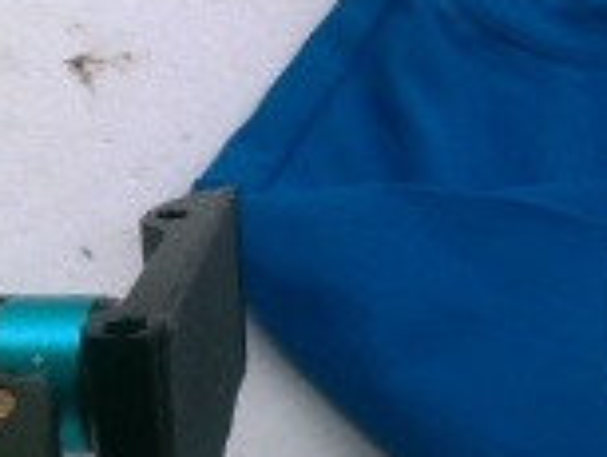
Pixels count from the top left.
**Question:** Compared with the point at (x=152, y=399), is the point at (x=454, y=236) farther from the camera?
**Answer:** yes

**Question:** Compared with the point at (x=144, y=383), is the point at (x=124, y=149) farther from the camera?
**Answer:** yes

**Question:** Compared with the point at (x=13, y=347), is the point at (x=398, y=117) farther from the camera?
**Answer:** yes

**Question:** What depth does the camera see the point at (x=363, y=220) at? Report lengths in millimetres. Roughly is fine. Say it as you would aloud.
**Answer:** one hundred fifty-five millimetres

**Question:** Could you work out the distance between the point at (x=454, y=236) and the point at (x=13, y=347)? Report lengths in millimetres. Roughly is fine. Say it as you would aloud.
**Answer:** ninety-six millimetres

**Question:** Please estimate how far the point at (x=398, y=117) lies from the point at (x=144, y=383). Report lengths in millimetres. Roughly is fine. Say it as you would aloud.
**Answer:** one hundred thirteen millimetres

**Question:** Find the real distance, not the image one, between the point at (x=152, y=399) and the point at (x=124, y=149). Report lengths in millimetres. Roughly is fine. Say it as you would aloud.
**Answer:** ninety-seven millimetres

